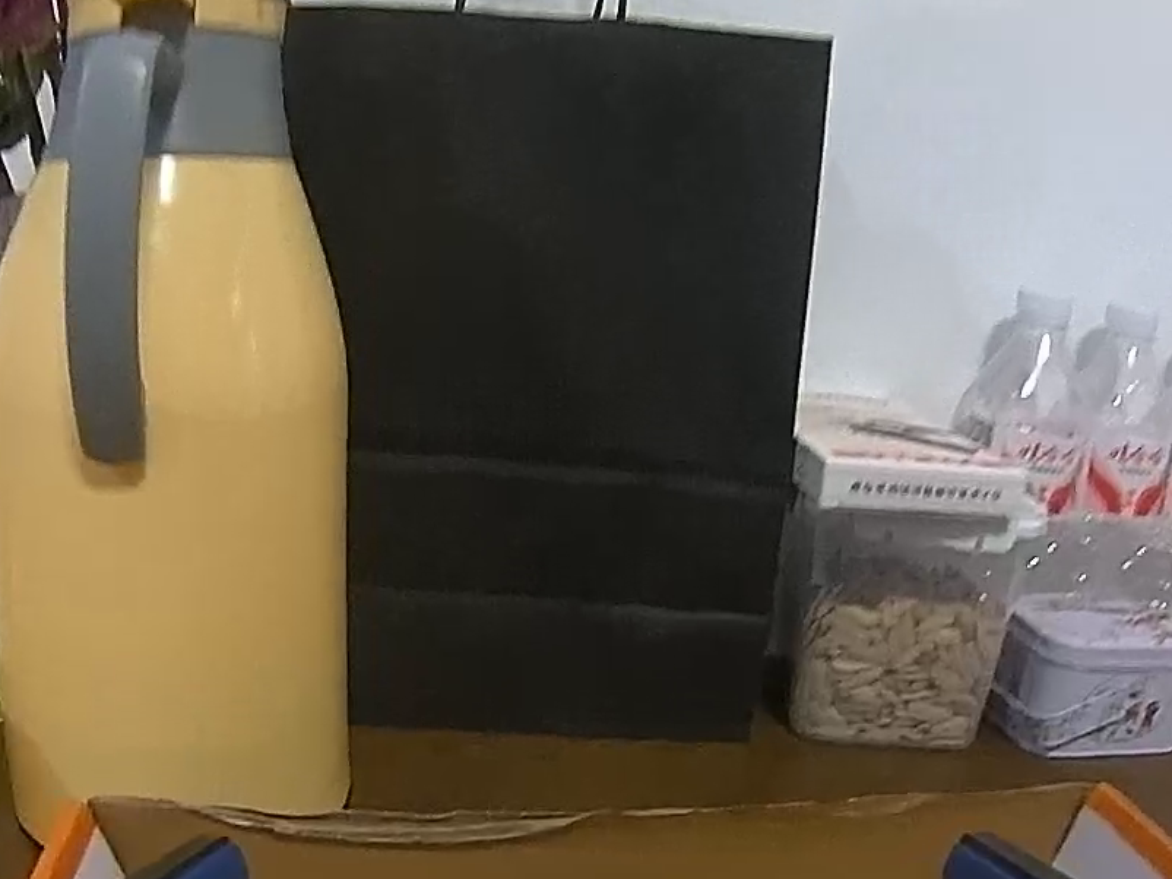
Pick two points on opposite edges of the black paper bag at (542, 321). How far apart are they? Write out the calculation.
Physical span ~ 32.4 cm
Endpoints: (521, 728), (559, 20)
Span in the image = sqrt((559 - 521)**2 + (728 - 20)**2) = 709 px
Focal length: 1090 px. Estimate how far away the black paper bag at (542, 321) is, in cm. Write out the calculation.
Depth = focal length * physical span / span in the image = 1090 * 32.4 / 709 = 49.8 cm
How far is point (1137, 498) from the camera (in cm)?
57.4
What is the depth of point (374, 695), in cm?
50.5
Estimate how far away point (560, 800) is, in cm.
46.3
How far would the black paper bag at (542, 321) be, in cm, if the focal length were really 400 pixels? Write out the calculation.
Depth = focal length * physical span / span in the image = 400 * 32.4 / 709 = 18.3 cm
